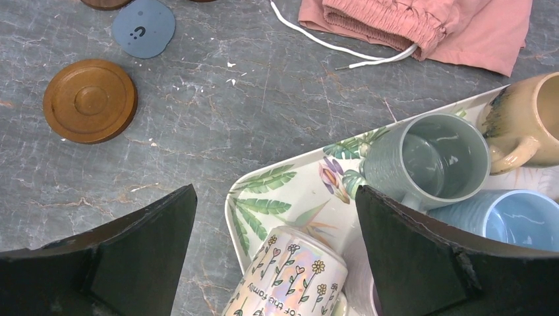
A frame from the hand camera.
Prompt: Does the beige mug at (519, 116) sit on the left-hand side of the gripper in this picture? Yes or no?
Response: No

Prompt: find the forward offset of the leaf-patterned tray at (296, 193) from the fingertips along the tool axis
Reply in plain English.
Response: Looking down the gripper's axis, the fingertips are behind the leaf-patterned tray at (296, 193) by 10.3 cm.

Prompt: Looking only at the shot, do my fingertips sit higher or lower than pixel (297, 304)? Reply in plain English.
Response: In the shot, the fingertips appear higher than pixel (297, 304).

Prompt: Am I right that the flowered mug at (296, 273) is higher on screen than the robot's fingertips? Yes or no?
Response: No.

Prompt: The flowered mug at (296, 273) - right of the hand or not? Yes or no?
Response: Yes

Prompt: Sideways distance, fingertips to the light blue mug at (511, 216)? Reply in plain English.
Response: Relative to the jaws, the side-to-side position of the light blue mug at (511, 216) is 26.5 cm to the right.

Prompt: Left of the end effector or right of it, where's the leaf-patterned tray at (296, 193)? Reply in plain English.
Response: In the photo, the leaf-patterned tray at (296, 193) is found to the right of the gripper.

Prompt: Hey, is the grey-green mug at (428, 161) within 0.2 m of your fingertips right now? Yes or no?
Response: No

